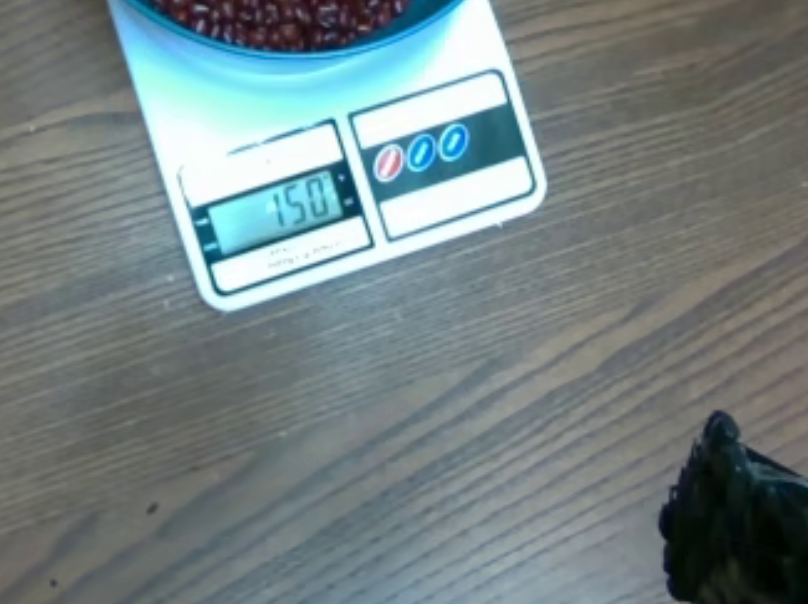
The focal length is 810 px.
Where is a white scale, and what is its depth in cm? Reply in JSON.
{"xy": [346, 160], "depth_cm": 33.6}
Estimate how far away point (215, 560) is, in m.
0.333
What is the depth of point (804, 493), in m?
0.077
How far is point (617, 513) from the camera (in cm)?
34.6
